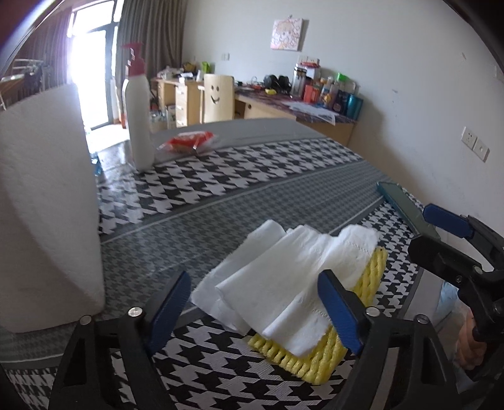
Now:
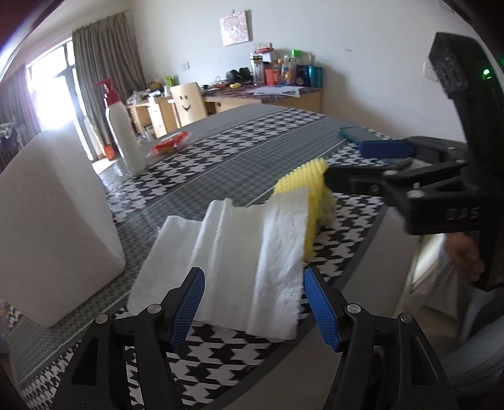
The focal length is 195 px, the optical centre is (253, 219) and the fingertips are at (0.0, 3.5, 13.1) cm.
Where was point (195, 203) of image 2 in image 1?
[205, 243]
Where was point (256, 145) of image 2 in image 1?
[289, 178]
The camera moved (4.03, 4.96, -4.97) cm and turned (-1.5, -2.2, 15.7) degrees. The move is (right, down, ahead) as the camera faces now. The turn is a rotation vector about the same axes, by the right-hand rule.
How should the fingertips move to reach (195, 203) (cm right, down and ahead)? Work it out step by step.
Match in image 1: (205, 243)
Lens distortion: small
Corrected for the turn = (205, 243) rotated by (1.5, 2.2, -15.7) degrees = (220, 249)
Disparity in y = 249 - 203 = 46 px
Pixels from centre = 249 - 219 = 30 px
Depth = (focal length * move down - pixels from centre * move ahead) / disparity = (195 * 4.96 - 30 * (-4.97)) / 46 = (967.2 - (-149.1)) / 46 = 1116.3 / 46 = 24.3 cm
Right of the camera: about -7.6 cm
Down from the camera: about -2.1 cm
From the fingertips = (right, down, depth) - fingertips = (-7.6, -2.1, 24.3) - (0.0, 3.5, 13.1) = (-7.6, -5.6, 11.2) cm
Would the fingertips close on that exact spot? no
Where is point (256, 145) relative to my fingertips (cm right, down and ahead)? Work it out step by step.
Match in image 1: (289, 178)
Lens distortion: small
Corrected for the turn = (289, 178) rotated by (1.5, 2.2, -15.7) degrees = (284, 163)
Disparity in x = 284 - 256 = 28 px
Pixels from centre = 284 - 253 = 31 px
Depth = (focal length * move right - pixels from centre * move ahead) / disparity = (195 * 4.03 - 31 * (-4.97)) / 28 = (785.85 - (-154.07)) / 28 = 939.92 / 28 = 33.6 cm
Right of the camera: about 0.5 cm
Down from the camera: about -13.5 cm
From the fingertips = (right, down, depth) - fingertips = (0.5, -13.5, 33.6) - (0.0, 3.5, 13.1) = (0.5, -17.0, 20.5) cm
Would the fingertips close on that exact spot? no
